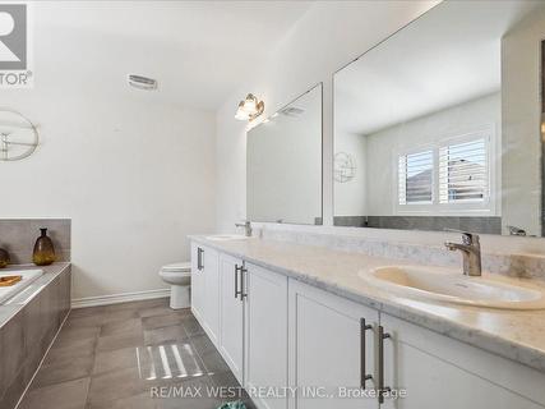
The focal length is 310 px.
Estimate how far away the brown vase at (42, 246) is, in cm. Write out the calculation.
Edge pixels: (43, 227), (43, 266)
Real size ≈ 39.6 cm
Size in the image = 266 − 227 = 39 px
Distance = focal length × real size / size in the image = 310 × 39.6 / 39 = 314.8 cm
